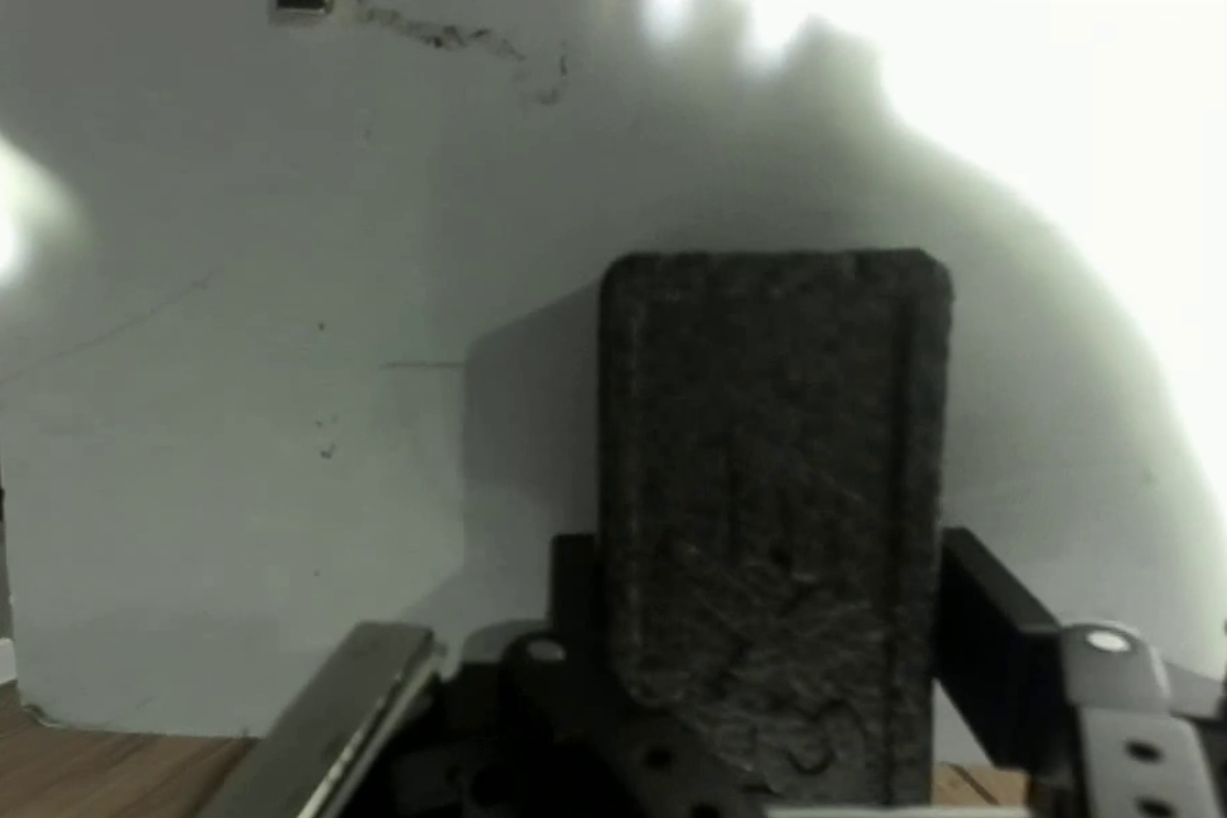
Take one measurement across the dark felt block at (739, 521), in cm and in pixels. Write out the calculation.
True size ≈ 5.1 cm
Opposite edges: (598, 517), (939, 528)
Size in pixels = √((939 − 598)² + (528 − 517)²) = 341 px
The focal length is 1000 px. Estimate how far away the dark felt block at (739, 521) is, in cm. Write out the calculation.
Depth = focal length × true size ÷ size in pixels = 1000 × 5.1 ÷ 341 = 15.0 cm
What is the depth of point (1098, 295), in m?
0.163
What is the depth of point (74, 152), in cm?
19.2
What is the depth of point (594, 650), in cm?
12.3
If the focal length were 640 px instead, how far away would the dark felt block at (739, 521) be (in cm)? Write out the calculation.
Depth = focal length × true size ÷ size in pixels = 640 × 5.1 ÷ 341 = 9.6 cm
